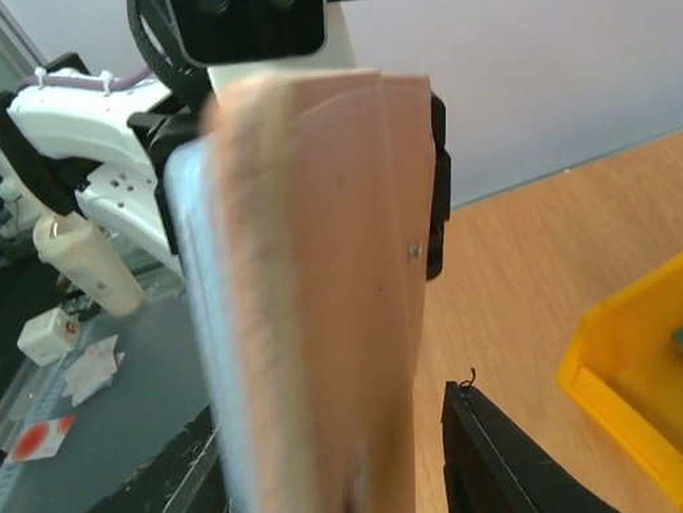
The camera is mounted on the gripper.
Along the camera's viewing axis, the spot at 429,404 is 485 mm out.
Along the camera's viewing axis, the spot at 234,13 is 135 mm out.
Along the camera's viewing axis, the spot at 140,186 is 445 mm out.
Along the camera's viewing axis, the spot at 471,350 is 507 mm out.
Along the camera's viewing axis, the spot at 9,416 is 737 mm out.
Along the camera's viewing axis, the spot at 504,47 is 625 mm out.
